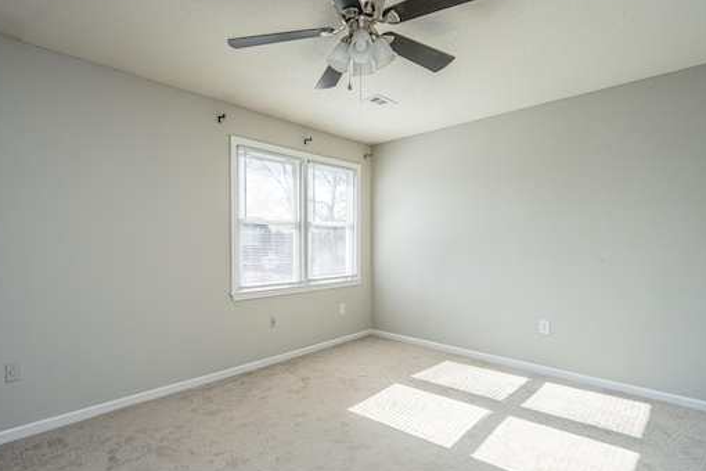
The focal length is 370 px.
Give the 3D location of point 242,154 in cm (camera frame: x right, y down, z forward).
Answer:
(-101, -73, 341)

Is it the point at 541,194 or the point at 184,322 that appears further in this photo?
the point at 541,194

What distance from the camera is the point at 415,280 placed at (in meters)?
4.33

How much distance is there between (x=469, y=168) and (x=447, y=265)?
3.39ft

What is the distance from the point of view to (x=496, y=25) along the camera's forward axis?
221 cm

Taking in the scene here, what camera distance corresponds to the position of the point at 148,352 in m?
2.72

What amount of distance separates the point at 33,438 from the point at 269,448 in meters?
1.45

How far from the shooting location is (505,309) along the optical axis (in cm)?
367

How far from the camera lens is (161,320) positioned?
9.19 ft

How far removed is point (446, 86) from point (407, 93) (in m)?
0.31

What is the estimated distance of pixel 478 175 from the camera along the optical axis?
3.88m

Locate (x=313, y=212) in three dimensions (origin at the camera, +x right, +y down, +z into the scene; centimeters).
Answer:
(-44, -24, 404)

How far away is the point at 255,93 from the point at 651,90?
303 cm

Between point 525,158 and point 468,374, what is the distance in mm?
2044

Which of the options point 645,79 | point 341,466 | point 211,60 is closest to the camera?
point 341,466

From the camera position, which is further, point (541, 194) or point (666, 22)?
point (541, 194)

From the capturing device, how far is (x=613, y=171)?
3.12 m

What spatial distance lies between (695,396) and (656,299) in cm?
70

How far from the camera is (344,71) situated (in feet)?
6.81

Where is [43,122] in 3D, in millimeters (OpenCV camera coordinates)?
(-1958, -710, 2301)

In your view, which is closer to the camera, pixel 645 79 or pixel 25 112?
pixel 25 112

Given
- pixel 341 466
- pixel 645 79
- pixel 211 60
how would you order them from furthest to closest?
1. pixel 645 79
2. pixel 211 60
3. pixel 341 466

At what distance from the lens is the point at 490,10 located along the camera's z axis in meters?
2.07
